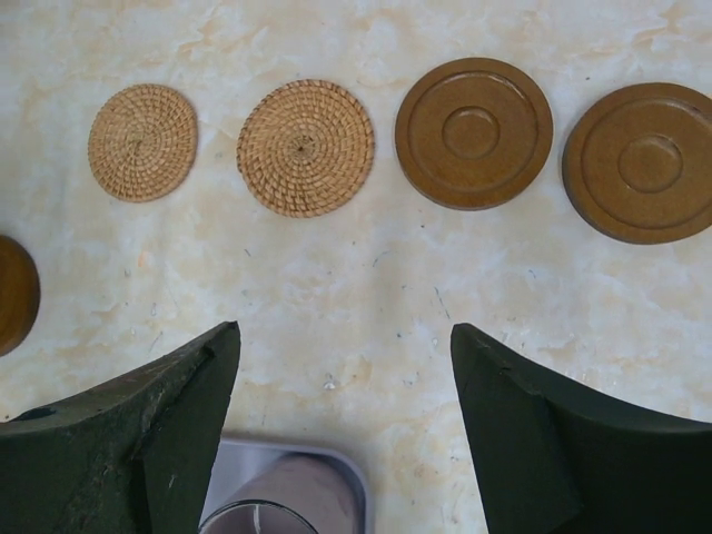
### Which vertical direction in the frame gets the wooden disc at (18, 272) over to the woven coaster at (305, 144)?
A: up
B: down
A

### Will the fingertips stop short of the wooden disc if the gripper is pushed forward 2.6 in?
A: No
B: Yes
B

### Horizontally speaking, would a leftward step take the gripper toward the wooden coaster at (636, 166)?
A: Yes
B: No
B

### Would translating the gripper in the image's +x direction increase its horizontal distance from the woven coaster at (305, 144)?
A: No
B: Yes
B

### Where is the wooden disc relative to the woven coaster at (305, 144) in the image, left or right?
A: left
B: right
A

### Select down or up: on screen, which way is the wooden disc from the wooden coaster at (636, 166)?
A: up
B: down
B

